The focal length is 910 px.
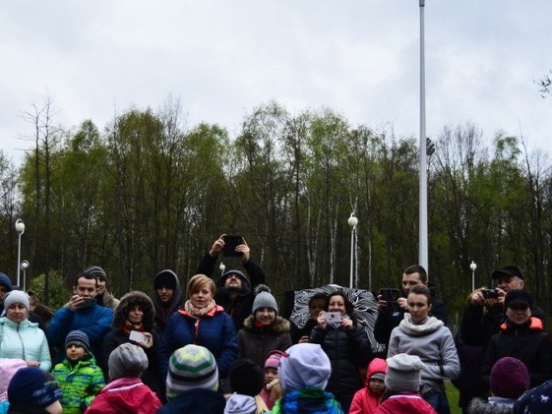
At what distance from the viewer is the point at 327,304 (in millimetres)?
9771

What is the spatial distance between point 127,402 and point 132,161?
150 ft

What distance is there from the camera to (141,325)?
8387mm

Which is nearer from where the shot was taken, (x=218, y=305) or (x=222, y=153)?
(x=218, y=305)

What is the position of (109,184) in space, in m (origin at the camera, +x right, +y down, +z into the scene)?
(-10.58, -1.45, 57.57)

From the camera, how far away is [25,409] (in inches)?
189

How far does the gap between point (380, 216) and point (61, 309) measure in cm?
5293

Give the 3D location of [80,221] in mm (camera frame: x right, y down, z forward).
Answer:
(-13116, 984, 60450)

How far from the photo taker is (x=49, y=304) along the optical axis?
47.0 metres

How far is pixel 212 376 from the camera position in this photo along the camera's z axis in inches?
195

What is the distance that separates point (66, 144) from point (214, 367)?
6173 centimetres

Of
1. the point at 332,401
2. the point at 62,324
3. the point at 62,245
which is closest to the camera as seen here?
the point at 332,401

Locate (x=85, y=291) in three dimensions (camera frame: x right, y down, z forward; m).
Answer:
(-1.86, 0.82, 8.78)

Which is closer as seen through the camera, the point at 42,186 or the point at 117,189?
the point at 117,189

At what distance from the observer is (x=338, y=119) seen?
61.0 metres

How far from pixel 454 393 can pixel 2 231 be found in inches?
1742

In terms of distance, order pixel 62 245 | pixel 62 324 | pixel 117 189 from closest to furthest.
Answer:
pixel 62 324 < pixel 117 189 < pixel 62 245

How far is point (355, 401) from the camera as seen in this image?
7.56 meters

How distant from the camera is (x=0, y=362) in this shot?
7.40 m

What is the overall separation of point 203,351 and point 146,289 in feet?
151

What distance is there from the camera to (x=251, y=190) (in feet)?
178

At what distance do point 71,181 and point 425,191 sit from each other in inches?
1971
